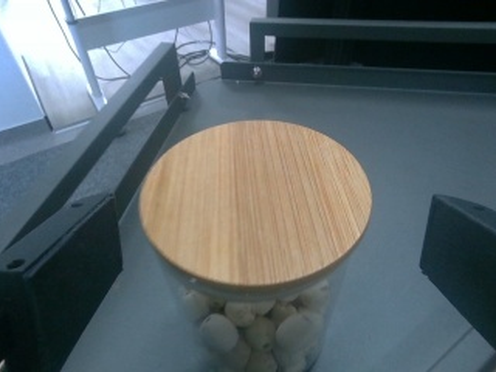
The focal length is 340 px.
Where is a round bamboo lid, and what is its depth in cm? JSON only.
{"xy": [256, 202], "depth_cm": 9.4}
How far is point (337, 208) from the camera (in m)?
0.091
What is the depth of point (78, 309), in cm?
7.1
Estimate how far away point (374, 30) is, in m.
0.273
